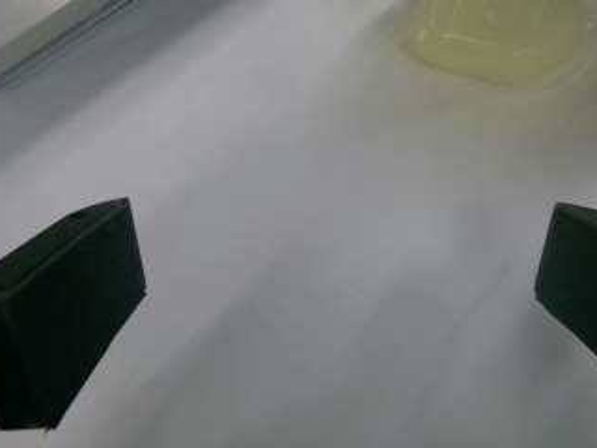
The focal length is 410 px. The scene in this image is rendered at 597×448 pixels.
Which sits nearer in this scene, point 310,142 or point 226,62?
point 310,142

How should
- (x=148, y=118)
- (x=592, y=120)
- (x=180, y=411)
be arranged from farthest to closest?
(x=148, y=118), (x=592, y=120), (x=180, y=411)

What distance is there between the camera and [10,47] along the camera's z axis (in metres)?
0.18

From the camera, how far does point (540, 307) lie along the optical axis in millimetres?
114

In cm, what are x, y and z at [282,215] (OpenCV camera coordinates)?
(-0.5, -0.3, 13.8)

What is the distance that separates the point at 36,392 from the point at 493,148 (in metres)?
0.14

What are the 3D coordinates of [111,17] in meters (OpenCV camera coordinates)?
(-0.089, -0.099, 0.195)

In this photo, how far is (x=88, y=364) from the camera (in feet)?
0.23

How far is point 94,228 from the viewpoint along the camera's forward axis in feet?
0.24

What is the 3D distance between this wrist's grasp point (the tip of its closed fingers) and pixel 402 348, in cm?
3.7

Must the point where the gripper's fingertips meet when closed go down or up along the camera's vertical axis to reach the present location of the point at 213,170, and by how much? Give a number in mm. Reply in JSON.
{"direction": "up", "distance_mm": 22}

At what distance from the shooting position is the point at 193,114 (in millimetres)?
163

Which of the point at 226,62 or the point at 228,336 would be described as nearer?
the point at 228,336

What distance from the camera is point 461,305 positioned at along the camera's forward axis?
117mm

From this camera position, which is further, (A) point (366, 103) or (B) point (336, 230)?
(A) point (366, 103)

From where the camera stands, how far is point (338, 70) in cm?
16.3

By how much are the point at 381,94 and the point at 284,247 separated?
7.2 cm

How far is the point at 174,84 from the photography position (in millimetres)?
172

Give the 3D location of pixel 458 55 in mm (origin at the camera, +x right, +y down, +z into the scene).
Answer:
(63, -67, 158)

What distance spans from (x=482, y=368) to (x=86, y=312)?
9.8cm

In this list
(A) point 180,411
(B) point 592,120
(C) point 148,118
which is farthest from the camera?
(C) point 148,118

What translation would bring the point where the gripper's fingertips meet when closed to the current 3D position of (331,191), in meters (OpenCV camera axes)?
(-0.002, -0.013, 0.029)

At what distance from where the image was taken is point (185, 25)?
0.614 feet

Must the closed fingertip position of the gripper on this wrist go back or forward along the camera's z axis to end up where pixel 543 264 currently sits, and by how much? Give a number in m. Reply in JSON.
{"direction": "back", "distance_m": 0.022}

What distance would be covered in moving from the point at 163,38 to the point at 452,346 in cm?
17.4

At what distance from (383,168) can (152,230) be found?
8.4cm

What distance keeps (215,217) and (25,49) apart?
12.3cm
